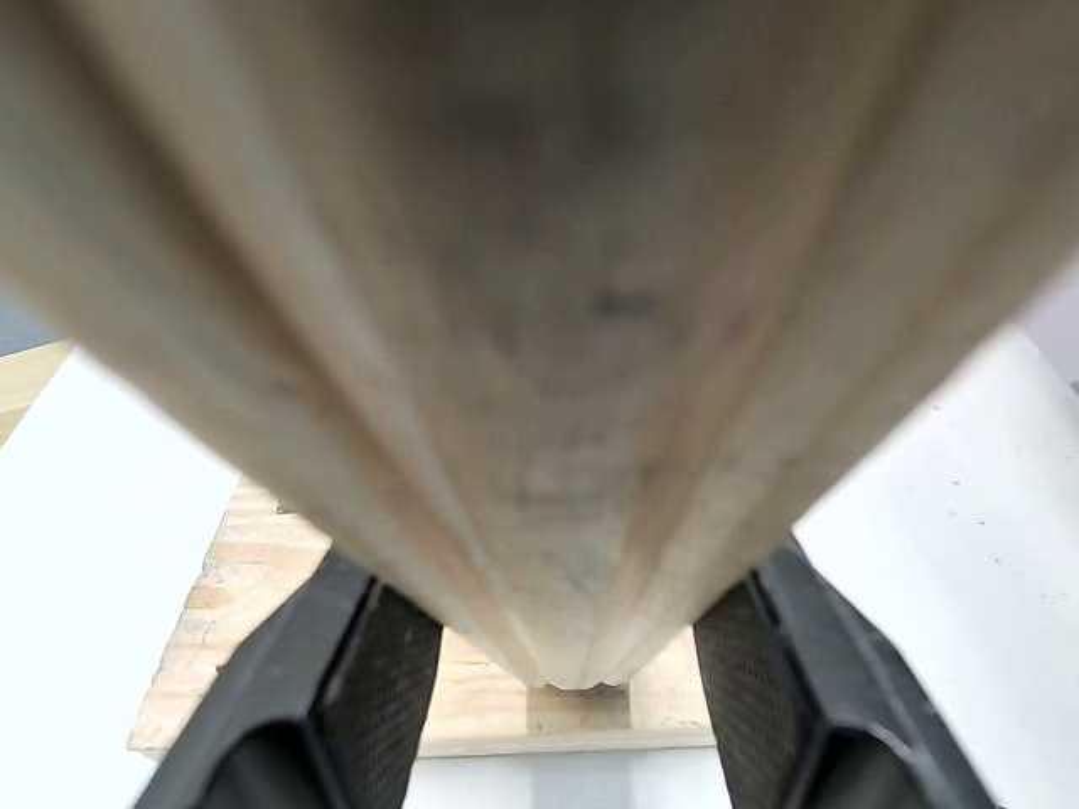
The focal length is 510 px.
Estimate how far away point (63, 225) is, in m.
0.035
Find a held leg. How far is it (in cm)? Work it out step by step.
Pixel: (557, 304)
Opposite edges: (78, 343), (980, 343)
Span in pixels = 980 - 78 = 902 px
Actual span ≈ 7.3 cm
Distance from the camera = focal length × actual span / span in pixels = 510 × 7.3 / 902 = 4.1 cm
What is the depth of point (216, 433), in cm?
4.8
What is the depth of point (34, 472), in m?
0.360
